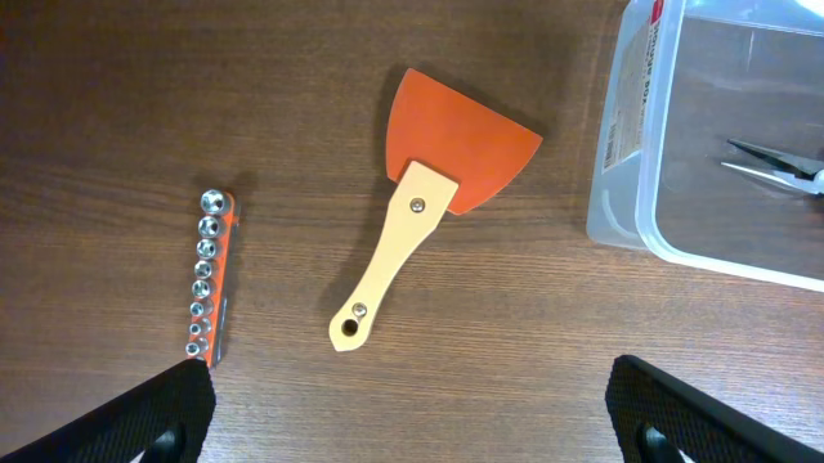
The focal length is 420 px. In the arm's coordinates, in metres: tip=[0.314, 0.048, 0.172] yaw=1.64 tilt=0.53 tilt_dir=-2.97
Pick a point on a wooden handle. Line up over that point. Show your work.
Wooden handle: at (431, 193)
Going straight down, the gripper lands at: (428, 304)
Gap right in the image ≈ 0.002 m
Gap up in the image ≈ 0.071 m
Image right, in the arm's axes = (cos(yaw), sin(yaw)) = (cos(1.64), sin(1.64)) = (-0.069, 0.998)
Image up, in the arm's axes = (-sin(yaw), cos(yaw)) = (-0.998, -0.069)
Move = gap right × image right + gap up × image up = 0.002 × (-0.069, 0.998) + 0.071 × (-0.998, -0.069) = (-0.071, -0.003) m
Target = tip + move = (0.314, 0.048) + (-0.071, -0.003) = (0.243, 0.045) m
Length of the move = √((-0.071)² + (-0.003)²) = 0.071 m
Already lined up (within 0.02 m)? 0.071 ≥ 0.02, so no
